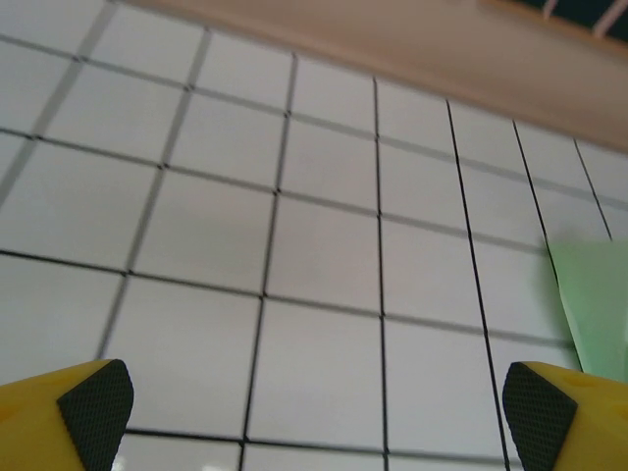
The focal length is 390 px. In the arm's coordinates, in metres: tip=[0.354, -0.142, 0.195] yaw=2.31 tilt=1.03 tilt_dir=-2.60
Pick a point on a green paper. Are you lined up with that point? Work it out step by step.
Green paper: pixel (592, 270)
Going straight down, the gripper lands at: (225, 434)
Gap right in the picture ≈ 0.339 m
Gap up in the picture ≈ 0.149 m
Picture right, in the arm's axes = (cos(yaw), sin(yaw)) = (cos(2.31), sin(2.31)) = (-0.674, 0.739)
Picture up, in the arm's axes = (-sin(yaw), cos(yaw)) = (-0.739, -0.674)
Move = gap right × picture right + gap up × picture up = 0.339 × (-0.674, 0.739) + 0.149 × (-0.739, -0.674) = (-0.339, 0.150) m
Target = tip + move = (0.354, -0.142) + (-0.339, 0.150) = (0.015, 0.008) m
Length of the move = √((-0.339)² + 0.150²) = 0.371 m
Lined up (within 0.02 m)? 0.371 ≥ 0.02, so no
